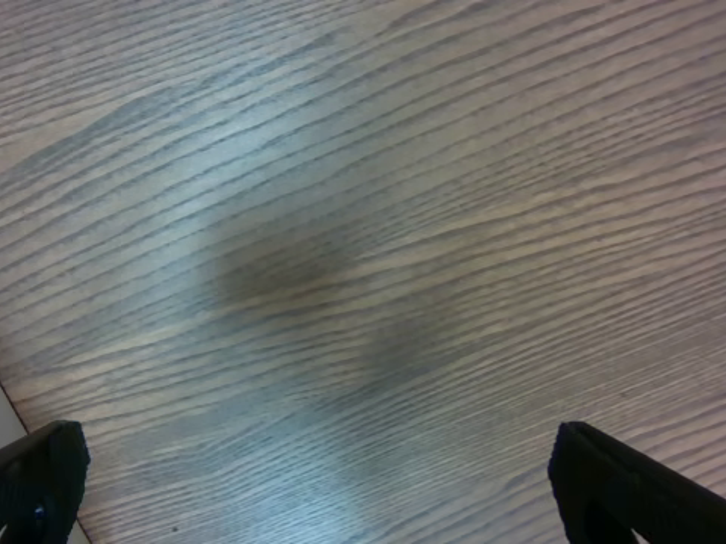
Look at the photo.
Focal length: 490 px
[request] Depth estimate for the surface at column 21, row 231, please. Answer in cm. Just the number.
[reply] 24.2
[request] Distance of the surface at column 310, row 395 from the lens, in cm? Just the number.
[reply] 28.4
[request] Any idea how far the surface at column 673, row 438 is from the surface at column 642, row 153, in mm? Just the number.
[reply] 182
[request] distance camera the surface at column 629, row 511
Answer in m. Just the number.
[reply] 0.076
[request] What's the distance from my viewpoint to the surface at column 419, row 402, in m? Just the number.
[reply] 0.297
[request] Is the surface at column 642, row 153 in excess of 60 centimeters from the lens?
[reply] no
